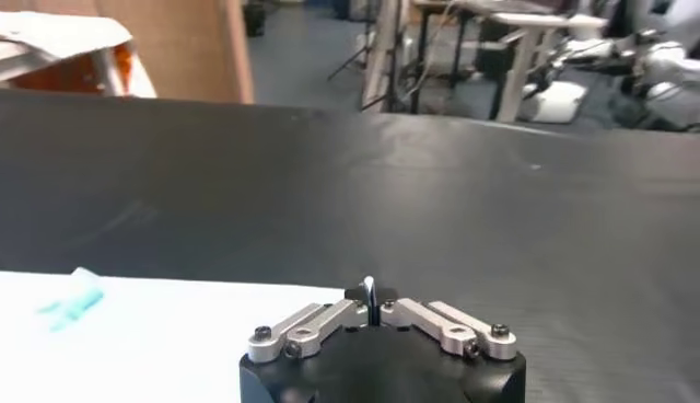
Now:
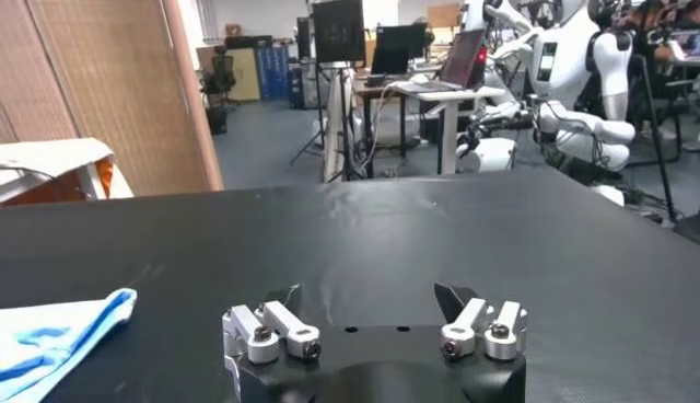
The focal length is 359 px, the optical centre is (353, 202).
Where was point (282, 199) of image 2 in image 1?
[327, 128]
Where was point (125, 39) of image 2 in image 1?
out of view
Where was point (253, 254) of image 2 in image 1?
[282, 208]
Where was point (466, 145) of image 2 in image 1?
[534, 85]
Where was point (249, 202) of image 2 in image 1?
[283, 125]
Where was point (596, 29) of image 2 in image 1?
out of view
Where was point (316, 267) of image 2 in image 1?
[375, 248]
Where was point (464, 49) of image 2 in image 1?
out of view
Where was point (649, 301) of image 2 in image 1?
out of view
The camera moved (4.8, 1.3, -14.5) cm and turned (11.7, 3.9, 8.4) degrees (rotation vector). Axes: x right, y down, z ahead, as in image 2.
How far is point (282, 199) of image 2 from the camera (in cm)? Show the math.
In image 1: (327, 128)
Lens distortion: small
Corrected for the turn = (327, 128) rotated by (-11.7, -3.9, -8.4) degrees = (298, 208)
Disparity in x = 298 - 282 = 16 px
Pixels from centre = 298 - 353 = -55 px
Depth = (focal length * move right - pixels from centre * move ahead) / disparity = (359 * 4.8 - (-55) * (-14.5)) / 16 = (1723.2 - 797.5) / 16 = 925.7 / 16 = 57.9 cm
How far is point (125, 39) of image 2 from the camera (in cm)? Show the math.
In image 1: out of view, so can't triangulate
Estimated depth ≈ 165.0 cm
